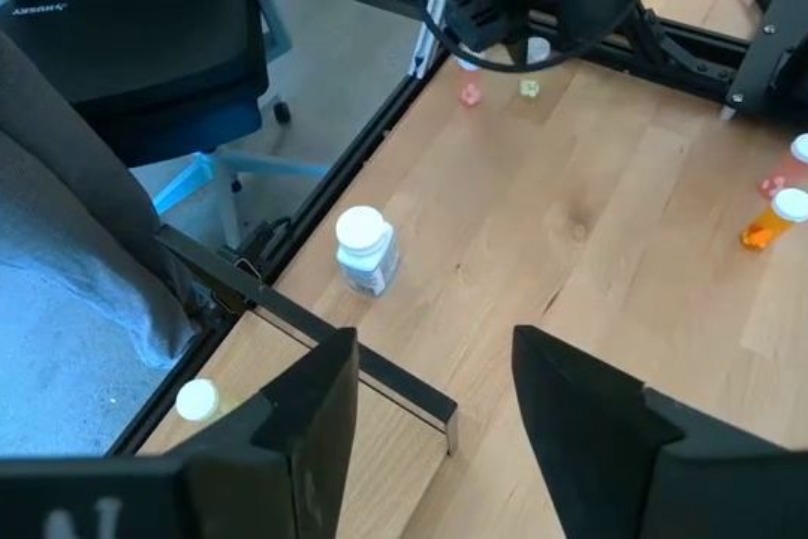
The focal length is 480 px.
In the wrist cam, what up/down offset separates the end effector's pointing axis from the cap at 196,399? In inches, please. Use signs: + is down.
5.3

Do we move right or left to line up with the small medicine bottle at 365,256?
left

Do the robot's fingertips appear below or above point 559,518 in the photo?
above

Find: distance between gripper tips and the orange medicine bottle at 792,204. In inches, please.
15.9

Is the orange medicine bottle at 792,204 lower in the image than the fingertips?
no

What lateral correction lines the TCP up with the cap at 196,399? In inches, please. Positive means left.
5.5

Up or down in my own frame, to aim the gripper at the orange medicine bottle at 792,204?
down

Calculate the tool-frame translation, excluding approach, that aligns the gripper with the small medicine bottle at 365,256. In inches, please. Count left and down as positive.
[1.4, 2.9]

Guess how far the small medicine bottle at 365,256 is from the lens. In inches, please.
15.3

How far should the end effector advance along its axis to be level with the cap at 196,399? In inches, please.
6.5

